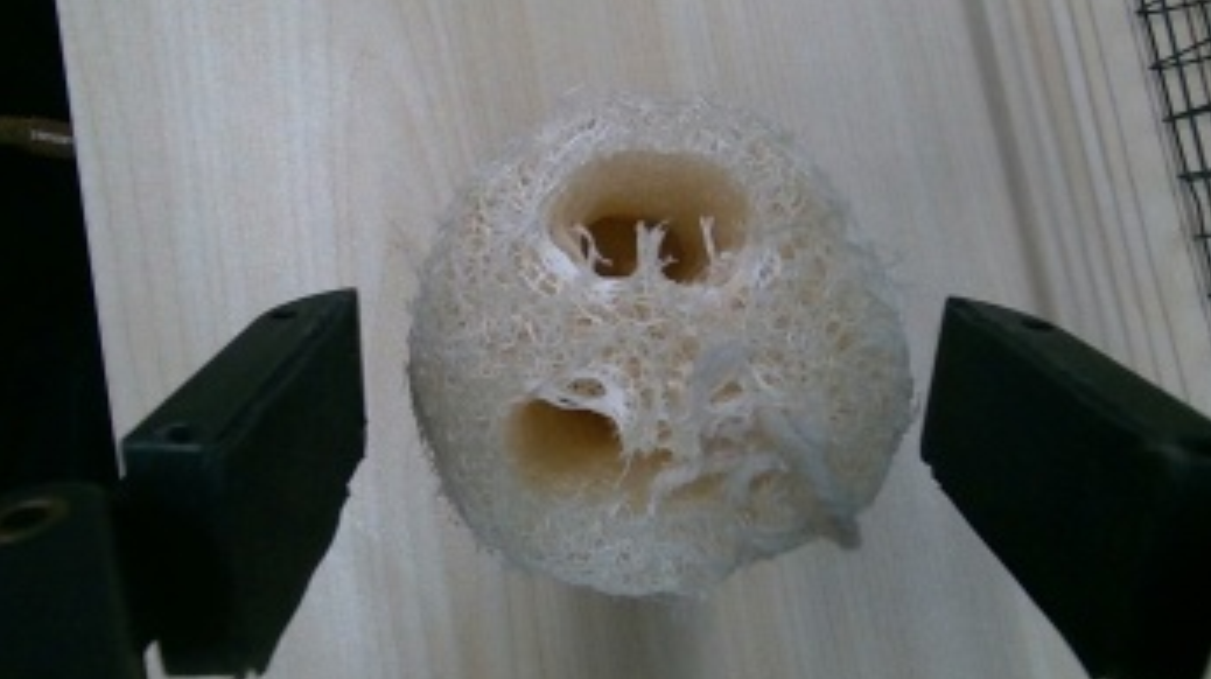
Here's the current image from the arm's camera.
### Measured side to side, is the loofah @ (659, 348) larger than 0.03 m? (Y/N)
Y.

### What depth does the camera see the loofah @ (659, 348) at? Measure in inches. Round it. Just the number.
4

